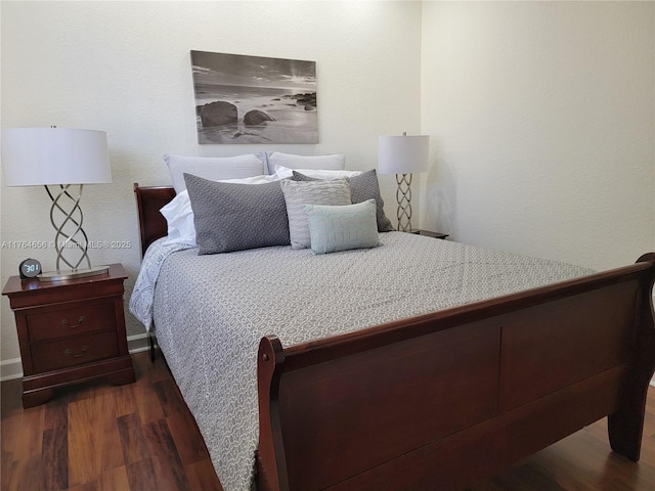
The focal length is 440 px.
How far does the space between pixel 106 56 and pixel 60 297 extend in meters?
1.41

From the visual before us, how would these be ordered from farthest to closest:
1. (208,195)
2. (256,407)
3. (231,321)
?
(208,195), (231,321), (256,407)

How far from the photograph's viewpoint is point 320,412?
1005 millimetres

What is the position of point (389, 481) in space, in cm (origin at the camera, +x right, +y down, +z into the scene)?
(16, 60, 112)

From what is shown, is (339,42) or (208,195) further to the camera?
(339,42)

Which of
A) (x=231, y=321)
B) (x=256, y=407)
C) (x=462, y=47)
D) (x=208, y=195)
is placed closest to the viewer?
(x=256, y=407)

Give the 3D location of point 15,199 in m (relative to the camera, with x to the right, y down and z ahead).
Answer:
(-1.73, -0.25, 2.44)

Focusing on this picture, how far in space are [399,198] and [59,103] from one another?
8.24 feet

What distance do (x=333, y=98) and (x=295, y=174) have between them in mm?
1054

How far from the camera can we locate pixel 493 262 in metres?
1.96

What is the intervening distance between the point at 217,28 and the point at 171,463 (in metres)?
2.54

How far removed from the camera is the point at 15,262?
8.16ft

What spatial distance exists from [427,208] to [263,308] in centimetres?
273

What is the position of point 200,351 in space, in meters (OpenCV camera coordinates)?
(-0.44, 0.36, 1.51)

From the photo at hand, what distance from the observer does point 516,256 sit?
208 cm

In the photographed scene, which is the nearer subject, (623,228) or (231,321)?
(231,321)

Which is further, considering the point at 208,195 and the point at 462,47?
the point at 462,47

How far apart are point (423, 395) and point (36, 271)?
7.08ft

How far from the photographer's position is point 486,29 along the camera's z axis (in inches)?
121

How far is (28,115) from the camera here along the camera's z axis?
2410 mm

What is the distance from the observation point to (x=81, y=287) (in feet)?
7.34

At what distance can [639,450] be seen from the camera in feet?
5.49

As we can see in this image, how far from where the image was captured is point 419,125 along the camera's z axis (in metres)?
3.78
